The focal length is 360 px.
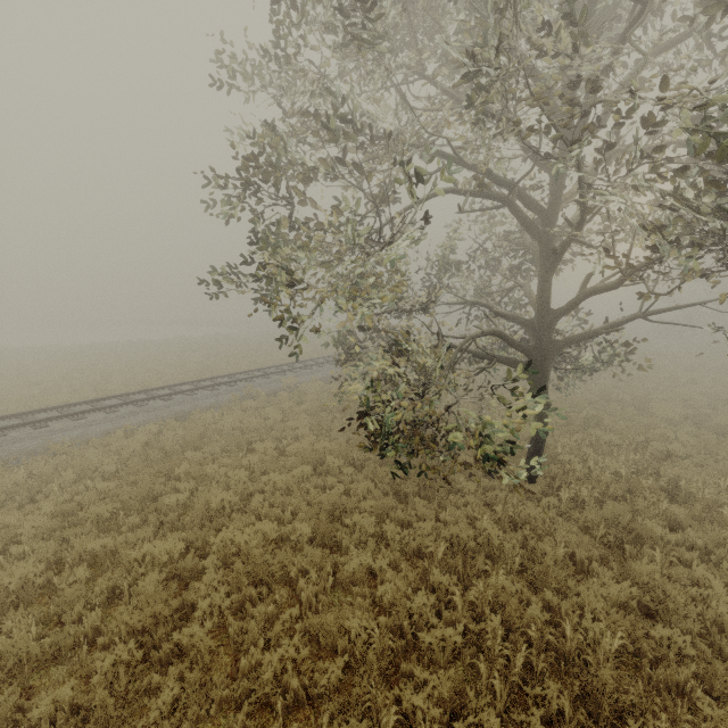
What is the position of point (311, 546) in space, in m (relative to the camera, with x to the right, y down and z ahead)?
(-1.01, 3.50, 6.97)

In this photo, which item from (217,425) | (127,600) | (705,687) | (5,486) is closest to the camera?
(705,687)

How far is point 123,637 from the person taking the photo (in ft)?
16.8

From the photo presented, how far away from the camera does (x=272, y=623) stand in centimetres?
575

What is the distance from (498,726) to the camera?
3994mm

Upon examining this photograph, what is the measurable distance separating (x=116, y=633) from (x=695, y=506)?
37.7ft

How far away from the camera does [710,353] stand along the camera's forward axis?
30656mm

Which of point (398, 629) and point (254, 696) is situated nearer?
point (254, 696)

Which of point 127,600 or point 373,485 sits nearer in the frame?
point 127,600

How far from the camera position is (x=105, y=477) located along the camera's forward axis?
407 inches

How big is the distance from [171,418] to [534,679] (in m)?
14.0

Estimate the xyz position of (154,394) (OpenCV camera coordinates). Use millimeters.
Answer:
(-9666, 1388, 16766)

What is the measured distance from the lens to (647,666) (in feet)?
15.9

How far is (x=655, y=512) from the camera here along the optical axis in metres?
7.96

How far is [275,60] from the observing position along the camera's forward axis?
7.26 meters

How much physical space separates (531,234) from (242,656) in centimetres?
1029

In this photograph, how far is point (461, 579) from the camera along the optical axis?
634 cm

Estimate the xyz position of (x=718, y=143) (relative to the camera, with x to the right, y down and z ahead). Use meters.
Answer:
(3.92, -2.43, 4.02)

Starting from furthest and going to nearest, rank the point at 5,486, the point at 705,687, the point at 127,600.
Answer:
1. the point at 5,486
2. the point at 127,600
3. the point at 705,687

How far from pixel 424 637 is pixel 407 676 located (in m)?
0.51

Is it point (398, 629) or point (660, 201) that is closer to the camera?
point (398, 629)

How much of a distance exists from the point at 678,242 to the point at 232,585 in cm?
913

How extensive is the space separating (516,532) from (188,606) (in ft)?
20.6
